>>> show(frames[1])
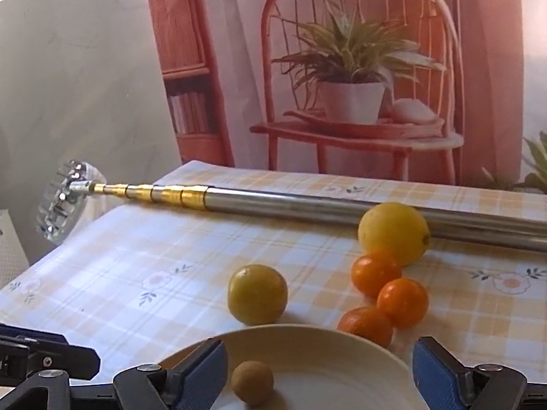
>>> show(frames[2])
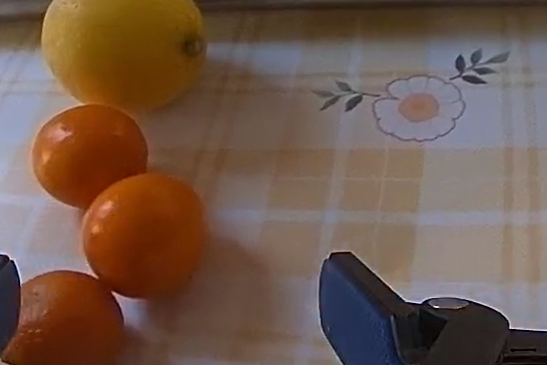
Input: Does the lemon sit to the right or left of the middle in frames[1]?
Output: right
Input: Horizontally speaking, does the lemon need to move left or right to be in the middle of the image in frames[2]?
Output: right
